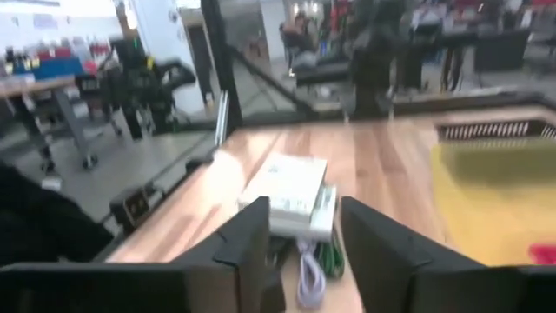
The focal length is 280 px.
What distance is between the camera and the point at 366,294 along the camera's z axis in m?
0.08

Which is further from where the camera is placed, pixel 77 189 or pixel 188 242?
pixel 77 189

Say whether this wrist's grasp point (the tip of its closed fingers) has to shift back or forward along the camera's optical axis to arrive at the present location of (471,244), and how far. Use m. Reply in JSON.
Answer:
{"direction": "forward", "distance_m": 0.189}

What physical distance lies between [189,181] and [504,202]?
0.50m

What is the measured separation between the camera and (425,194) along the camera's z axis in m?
0.39

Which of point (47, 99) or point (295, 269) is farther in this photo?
point (47, 99)

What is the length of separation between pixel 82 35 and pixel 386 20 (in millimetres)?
5092

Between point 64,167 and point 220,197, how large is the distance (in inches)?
144.85

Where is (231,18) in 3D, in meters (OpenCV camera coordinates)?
(-0.123, -0.357, 0.723)

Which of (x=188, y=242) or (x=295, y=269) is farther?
(x=188, y=242)

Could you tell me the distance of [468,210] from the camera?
34.6 centimetres

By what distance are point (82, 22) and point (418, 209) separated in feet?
17.62

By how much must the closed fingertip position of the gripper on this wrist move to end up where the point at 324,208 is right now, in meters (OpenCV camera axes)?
(0.042, 0.040, 0.220)

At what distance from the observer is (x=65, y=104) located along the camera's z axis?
10.660 ft

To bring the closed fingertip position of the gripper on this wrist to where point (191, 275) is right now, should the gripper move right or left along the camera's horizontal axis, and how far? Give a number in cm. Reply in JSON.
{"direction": "left", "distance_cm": 2.2}

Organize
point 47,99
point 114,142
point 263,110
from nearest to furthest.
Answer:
point 263,110, point 47,99, point 114,142

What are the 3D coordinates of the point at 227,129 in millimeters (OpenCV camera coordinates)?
(-142, -75, 769)

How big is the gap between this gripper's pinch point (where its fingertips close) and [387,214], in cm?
29.3

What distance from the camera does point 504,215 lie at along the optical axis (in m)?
0.33

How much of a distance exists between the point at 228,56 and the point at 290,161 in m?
0.47

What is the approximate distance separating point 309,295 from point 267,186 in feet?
0.43

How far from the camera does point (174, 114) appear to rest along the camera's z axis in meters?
0.85

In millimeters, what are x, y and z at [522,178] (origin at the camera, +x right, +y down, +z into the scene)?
(321, 28, 369)

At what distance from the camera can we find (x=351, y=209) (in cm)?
9.3

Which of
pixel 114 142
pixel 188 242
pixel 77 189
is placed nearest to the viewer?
pixel 188 242

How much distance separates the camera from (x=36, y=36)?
386.0 cm

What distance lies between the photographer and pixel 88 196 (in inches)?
97.15
